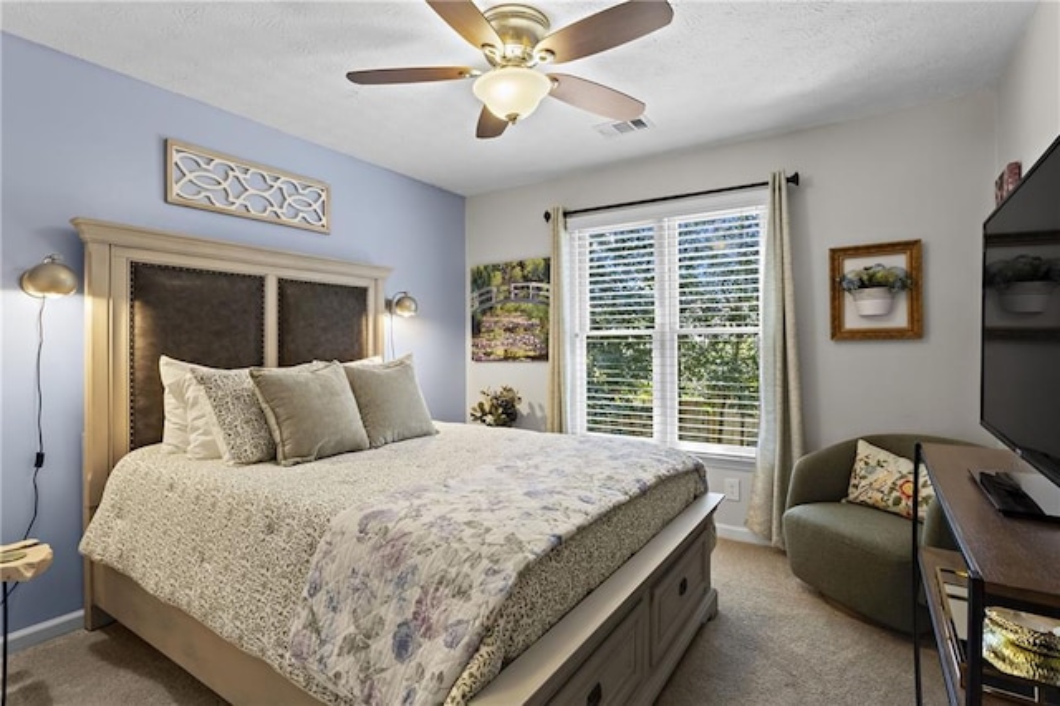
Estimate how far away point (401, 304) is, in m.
3.887
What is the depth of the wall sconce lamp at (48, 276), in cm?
220.5
